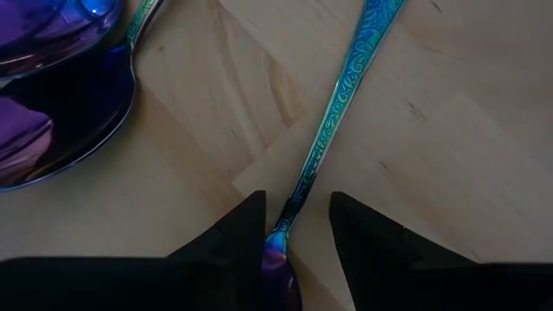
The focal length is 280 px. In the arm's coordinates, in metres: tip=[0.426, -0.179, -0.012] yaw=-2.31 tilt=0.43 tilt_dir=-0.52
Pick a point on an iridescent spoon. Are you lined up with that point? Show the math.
Iridescent spoon: pixel (340, 95)
Spot straight below the gripper: (304, 206)
Gap right in the picture ~ 0.013 m
Gap up in the picture ~ 0.039 m
Picture right, in the arm's axes = (cos(yaw), sin(yaw)) = (cos(-2.31), sin(-2.31)) = (-0.674, -0.739)
Picture up, in the arm's axes = (-sin(yaw), cos(yaw)) = (0.739, -0.674)
Move = gap right * picture right + gap up * picture up = 0.013 * (-0.674, -0.739) + 0.039 * (0.739, -0.674) = (0.020, -0.036) m
New position = tip + move = (0.426, -0.179) + (0.020, -0.036) = (0.446, -0.215) m
Distance to move = sqrt(0.020**2 + (-0.036)**2) = 0.041 m
Lined up (within 0.02 m)? 0.041 >= 0.02, so no
